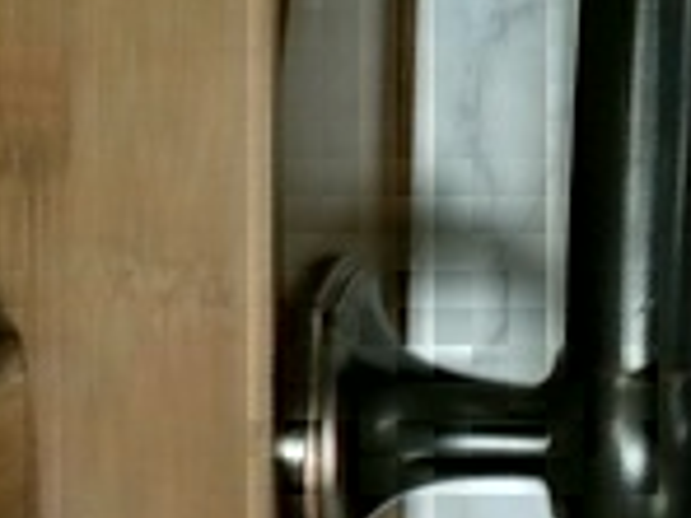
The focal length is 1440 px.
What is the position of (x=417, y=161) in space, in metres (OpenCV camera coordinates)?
(0.015, -0.021, 0.301)

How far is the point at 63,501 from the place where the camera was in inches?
7.58

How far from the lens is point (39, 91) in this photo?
0.605 feet

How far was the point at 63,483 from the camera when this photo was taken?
0.192m

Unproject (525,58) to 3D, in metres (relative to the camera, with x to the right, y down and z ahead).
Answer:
(0.037, -0.041, 0.295)

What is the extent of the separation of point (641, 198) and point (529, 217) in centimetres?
8.5

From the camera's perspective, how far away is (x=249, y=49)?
0.587 ft

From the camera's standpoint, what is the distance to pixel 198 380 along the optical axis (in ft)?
0.611

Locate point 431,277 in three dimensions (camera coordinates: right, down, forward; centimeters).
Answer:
(1.8, 0.4, 30.5)

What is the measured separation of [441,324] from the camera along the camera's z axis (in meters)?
0.306

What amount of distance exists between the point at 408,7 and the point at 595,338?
97mm

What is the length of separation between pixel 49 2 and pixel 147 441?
5.8 centimetres

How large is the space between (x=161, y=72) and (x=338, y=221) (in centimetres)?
5.9

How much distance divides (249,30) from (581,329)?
76 mm

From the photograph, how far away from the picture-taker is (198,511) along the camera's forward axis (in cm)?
18.9

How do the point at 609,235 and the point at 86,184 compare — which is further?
the point at 609,235

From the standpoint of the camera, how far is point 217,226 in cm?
18.3

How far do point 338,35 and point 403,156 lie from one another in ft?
0.250

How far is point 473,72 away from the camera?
0.974 feet

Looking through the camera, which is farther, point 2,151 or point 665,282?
point 665,282
